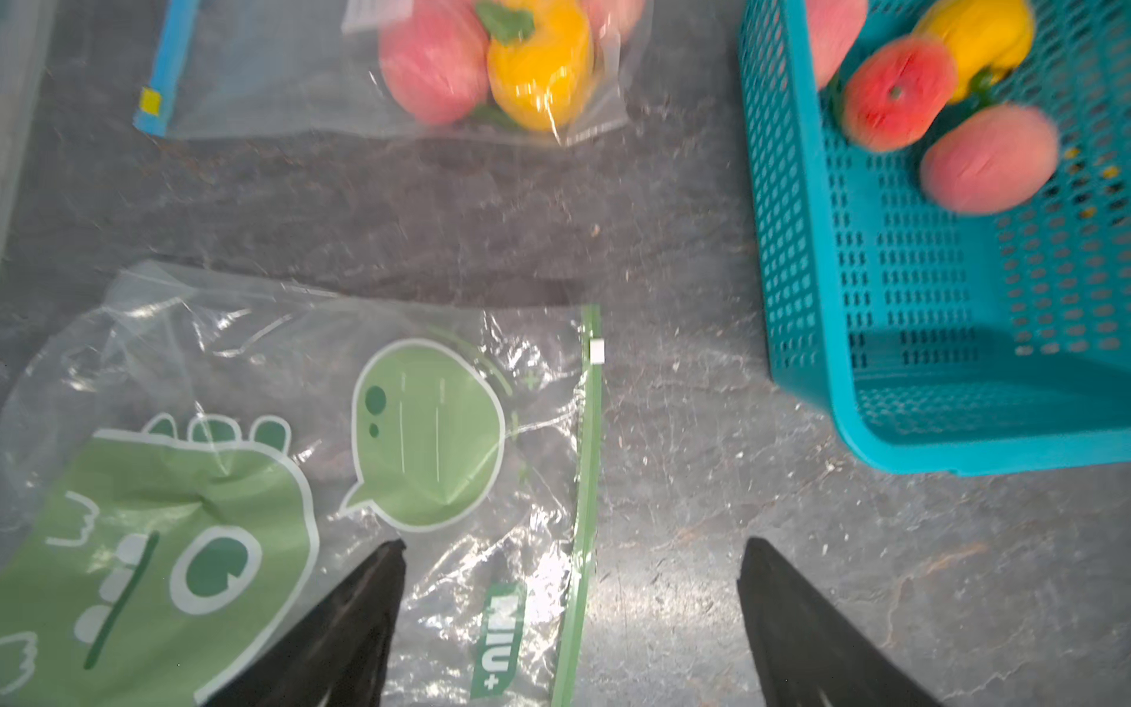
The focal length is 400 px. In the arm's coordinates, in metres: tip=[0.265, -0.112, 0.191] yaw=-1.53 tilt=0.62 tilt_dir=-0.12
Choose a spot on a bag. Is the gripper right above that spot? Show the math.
Bag: pixel (245, 428)
Going straight down, the gripper lands at: (542, 461)
Error right in the image ≈ -0.190 m
Error up in the image ≈ 0.022 m
Image right, in the arm's axes = (cos(yaw), sin(yaw)) = (cos(-1.53), sin(-1.53)) = (0.041, -0.999)
Image up, in the arm's axes = (-sin(yaw), cos(yaw)) = (0.999, 0.041)
Move = error right · image right + error up · image up = -0.190 · (0.041, -0.999) + 0.022 · (0.999, 0.041) = (0.014, 0.191) m
Goal = tip + move = (0.265, -0.112) + (0.014, 0.191) = (0.279, 0.079) m
Length of the move = √(0.014² + 0.191²) = 0.192 m
Lined up (within 0.02 m)? 0.192 ≥ 0.02, so no
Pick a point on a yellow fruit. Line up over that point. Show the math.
Yellow fruit: pixel (539, 69)
Going straight down, the gripper lands at: (542, 461)
Error right in the image ≈ -0.005 m
Error up in the image ≈ 0.220 m
Image right, in the arm's axes = (cos(yaw), sin(yaw)) = (cos(-1.53), sin(-1.53)) = (0.041, -0.999)
Image up, in the arm's axes = (-sin(yaw), cos(yaw)) = (0.999, 0.041)
Move = error right · image right + error up · image up = -0.005 · (0.041, -0.999) + 0.220 · (0.999, 0.041) = (0.220, 0.014) m
Goal = tip + move = (0.265, -0.112) + (0.220, 0.014) = (0.485, -0.098) m
Length of the move = √(0.220² + 0.014²) = 0.220 m
Already lined up (within 0.02 m)? 0.220 ≥ 0.02, so no
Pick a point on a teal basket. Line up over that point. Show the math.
Teal basket: pixel (948, 327)
Going straight down, the gripper lands at: (542, 461)
Error right in the image ≈ 0.326 m
Error up in the image ≈ 0.090 m
Image right, in the arm's axes = (cos(yaw), sin(yaw)) = (cos(-1.53), sin(-1.53)) = (0.041, -0.999)
Image up, in the arm's axes = (-sin(yaw), cos(yaw)) = (0.999, 0.041)
Move = error right · image right + error up · image up = 0.326 · (0.041, -0.999) + 0.090 · (0.999, 0.041) = (0.103, -0.322) m
Goal = tip + move = (0.265, -0.112) + (0.103, -0.322) = (0.368, -0.434) m
Length of the move = √(0.103² + (-0.322)²) = 0.338 m
Already lined up (within 0.02 m)? 0.338 ≥ 0.02, so no
